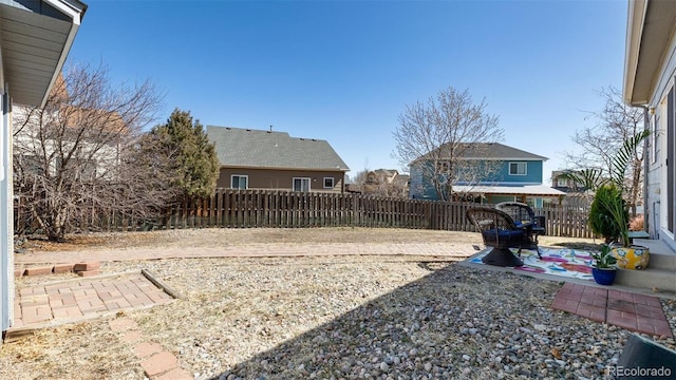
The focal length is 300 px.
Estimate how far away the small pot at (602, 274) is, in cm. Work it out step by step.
Edges: (592, 274), (616, 274)
Actual size: about 30.4 cm
Apparent size = 616 - 592 = 24 px
Distance = focal length * actual size / apparent size = 300 * 30.4 / 24 = 380.0 cm
